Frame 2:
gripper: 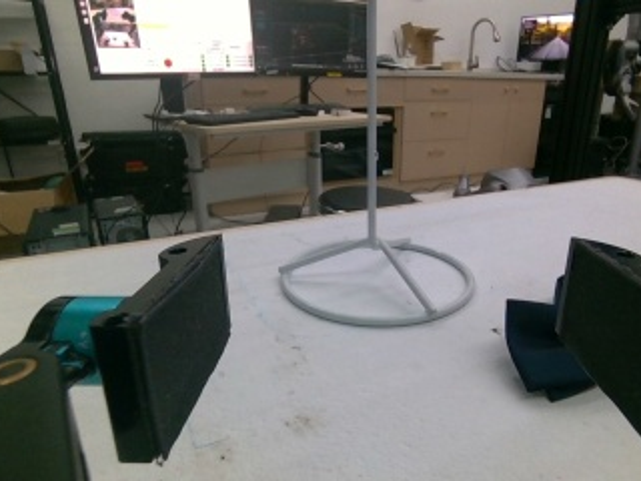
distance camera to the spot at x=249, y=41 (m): 1.74
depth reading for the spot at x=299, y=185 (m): 2.16
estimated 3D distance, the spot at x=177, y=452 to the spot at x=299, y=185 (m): 2.01
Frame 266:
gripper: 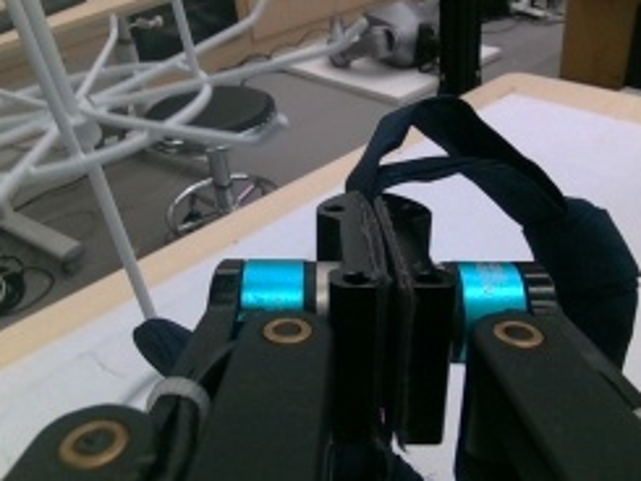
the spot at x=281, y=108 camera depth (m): 2.47
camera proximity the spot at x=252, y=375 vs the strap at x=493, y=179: spot at x=252, y=375
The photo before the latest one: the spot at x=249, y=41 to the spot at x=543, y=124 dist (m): 2.71
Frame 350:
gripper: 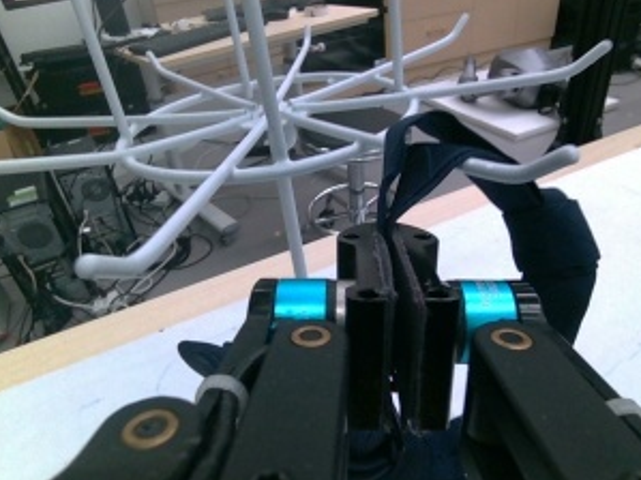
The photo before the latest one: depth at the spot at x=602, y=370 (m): 0.07
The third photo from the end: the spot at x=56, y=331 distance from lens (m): 0.08
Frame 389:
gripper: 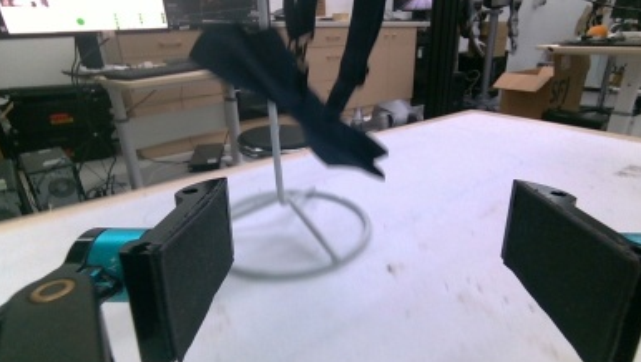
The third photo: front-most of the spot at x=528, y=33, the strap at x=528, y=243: strap at x=528, y=243
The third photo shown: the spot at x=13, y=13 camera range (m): 2.46
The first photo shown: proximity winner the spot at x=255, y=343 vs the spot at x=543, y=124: spot at x=255, y=343
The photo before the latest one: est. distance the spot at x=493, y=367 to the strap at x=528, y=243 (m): 0.06
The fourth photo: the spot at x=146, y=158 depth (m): 2.57
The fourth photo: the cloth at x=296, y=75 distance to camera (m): 0.17
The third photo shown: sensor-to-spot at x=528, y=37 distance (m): 3.14
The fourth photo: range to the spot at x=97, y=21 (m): 1.43
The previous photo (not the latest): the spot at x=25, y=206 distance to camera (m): 1.26
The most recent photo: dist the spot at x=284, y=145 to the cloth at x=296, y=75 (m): 1.14
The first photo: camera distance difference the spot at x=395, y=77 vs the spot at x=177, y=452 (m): 2.64
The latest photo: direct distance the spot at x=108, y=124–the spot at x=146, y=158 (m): 0.31
